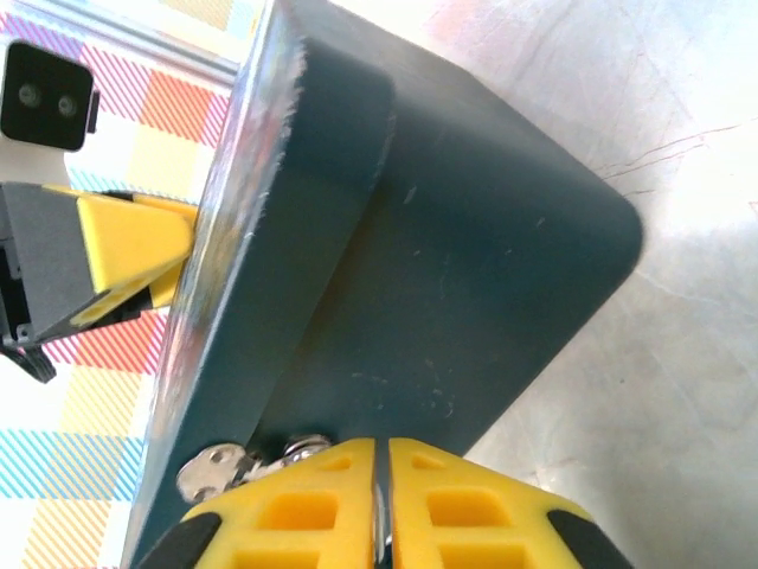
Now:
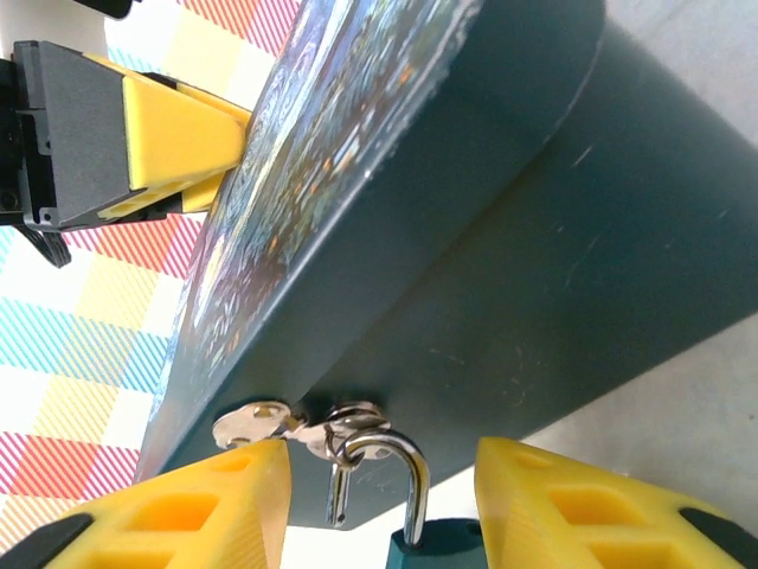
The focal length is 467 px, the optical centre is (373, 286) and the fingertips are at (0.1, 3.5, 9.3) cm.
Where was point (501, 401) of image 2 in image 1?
[434, 413]
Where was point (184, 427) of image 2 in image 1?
[153, 490]
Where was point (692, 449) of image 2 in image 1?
[589, 421]
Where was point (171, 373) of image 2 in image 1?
[148, 452]
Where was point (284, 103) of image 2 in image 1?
[215, 193]
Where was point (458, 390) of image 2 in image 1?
[392, 409]
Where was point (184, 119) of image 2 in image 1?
[135, 224]
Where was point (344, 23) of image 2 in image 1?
[243, 124]
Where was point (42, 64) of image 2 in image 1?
[6, 201]
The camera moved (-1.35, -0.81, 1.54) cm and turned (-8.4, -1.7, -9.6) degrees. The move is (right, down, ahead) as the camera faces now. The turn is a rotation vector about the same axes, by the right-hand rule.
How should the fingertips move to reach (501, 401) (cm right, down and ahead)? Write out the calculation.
Same point in image 1: (434, 413)
Lens distortion: small
Corrected for the turn = (434, 413) rotated by (8.4, 1.7, 9.6) degrees = (430, 352)
Shift in x = 430 - 501 = -71 px
Pixels from centre = 430 - 373 = 57 px
Depth = (focal length * move right - pixels from centre * move ahead) / shift = (467 * (-1.35) - 57 * 1.54) / (-71) = (-630.45 - 87.78) / (-71) = -718.23 / (-71) = 10.1 cm
Right of the camera = (x - centre x) * depth / focal length = (501 - 373) * 10.1 / 467 = 2.8 cm
Down from the camera = (y - centre y) * depth / focal length = (401 - 286) * 10.1 / 467 = 2.5 cm
Offset = (right, down, depth) - fingertips = (2.8, 2.5, 10.1) - (0.1, 3.5, 9.3) = (2.7, -1.0, 0.8) cm
Would closing now pinch that exact spot? maybe
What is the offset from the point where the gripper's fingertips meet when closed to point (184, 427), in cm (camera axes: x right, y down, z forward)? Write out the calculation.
Same point in image 1: (153, 490)
Lens distortion: small
Corrected for the turn = (153, 490) rotated by (8.4, 1.7, 9.6) degrees = (156, 376)
Shift in y = 376 - 427 = -51 px
Pixels from centre = 376 - 286 = 90 px
Depth = (focal length * move down - pixels from centre * move ahead) / shift = (467 * (-0.81) - 90 * 1.54) / (-51) = (-378.27 - 138.6) / (-51) = -516.87 / (-51) = 10.1 cm
Right of the camera = (x - centre x) * depth / focal length = (184 - 373) * 10.1 / 467 = -4.1 cm
Down from the camera = (y - centre y) * depth / focal length = (427 - 286) * 10.1 / 467 = 3.0 cm
Offset = (right, down, depth) - fingertips = (-4.1, 3.0, 10.1) - (0.1, 3.5, 9.3) = (-4.2, -0.5, 0.8) cm
Would closing now pinch that exact spot? maybe
